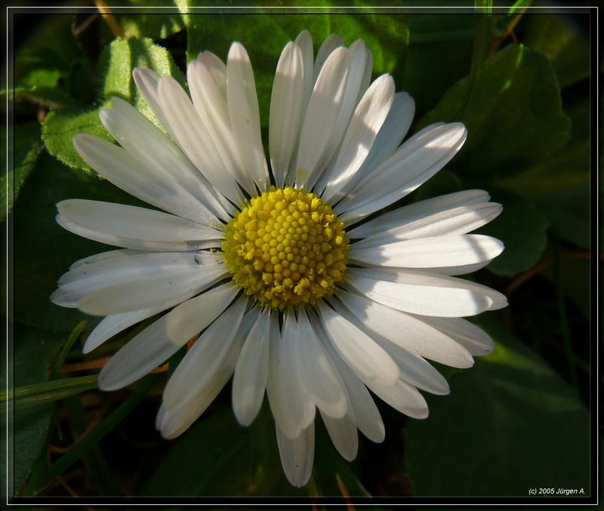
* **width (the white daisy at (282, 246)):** 1.0 in
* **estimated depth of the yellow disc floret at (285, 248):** 1.6 in
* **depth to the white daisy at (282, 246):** 1.6 in
